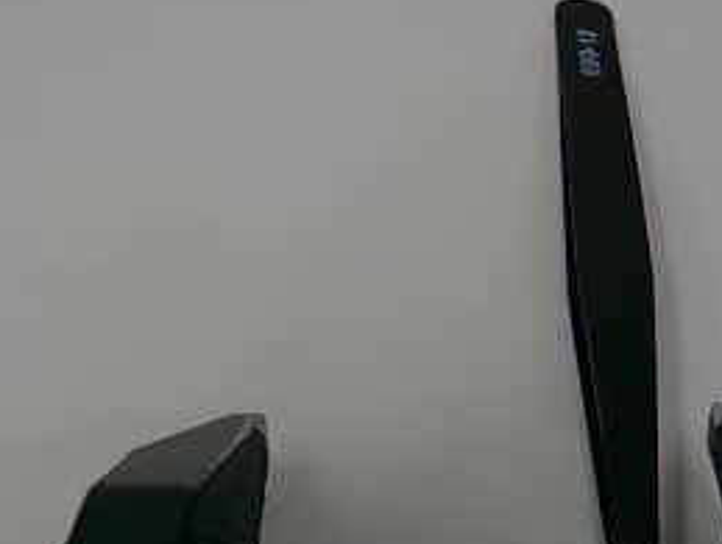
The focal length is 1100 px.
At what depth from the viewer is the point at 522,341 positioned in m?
0.119

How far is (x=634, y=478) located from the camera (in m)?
0.107

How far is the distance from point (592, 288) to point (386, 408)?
1.13 inches

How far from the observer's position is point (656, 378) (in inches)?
4.59

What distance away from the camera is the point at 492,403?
0.370 feet

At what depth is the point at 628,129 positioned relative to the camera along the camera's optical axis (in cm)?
14.3

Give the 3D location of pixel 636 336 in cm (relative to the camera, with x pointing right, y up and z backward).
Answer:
(3.0, -0.7, -11.9)

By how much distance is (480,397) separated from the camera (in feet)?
0.371

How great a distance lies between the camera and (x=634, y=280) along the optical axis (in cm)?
12.5

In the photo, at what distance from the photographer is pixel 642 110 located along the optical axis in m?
0.149

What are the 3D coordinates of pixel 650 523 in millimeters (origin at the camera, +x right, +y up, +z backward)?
(28, -25, -105)

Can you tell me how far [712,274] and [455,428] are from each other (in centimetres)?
3.9

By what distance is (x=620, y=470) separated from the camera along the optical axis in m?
0.108

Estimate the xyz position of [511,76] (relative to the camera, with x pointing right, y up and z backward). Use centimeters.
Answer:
(2.1, 2.7, -15.2)
